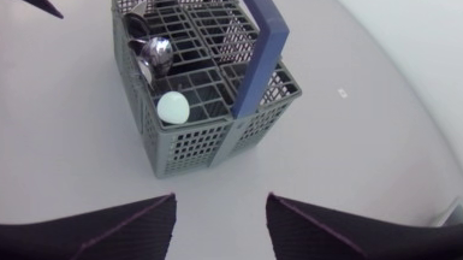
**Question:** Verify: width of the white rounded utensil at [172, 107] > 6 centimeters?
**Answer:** Nope

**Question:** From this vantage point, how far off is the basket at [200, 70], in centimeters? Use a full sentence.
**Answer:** From where the picture was taken, the basket at [200, 70] is about 24.5 centimeters away.

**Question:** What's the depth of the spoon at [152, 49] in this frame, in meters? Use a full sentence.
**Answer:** The spoon at [152, 49] sits 0.211 meters from the camera.

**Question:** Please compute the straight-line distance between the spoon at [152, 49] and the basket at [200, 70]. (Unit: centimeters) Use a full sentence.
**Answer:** The distance of the spoon at [152, 49] from the basket at [200, 70] is about 5.1 centimeters.

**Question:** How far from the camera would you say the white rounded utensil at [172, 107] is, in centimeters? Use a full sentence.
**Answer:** The camera sees the white rounded utensil at [172, 107] at a depth of 19.3 centimeters.

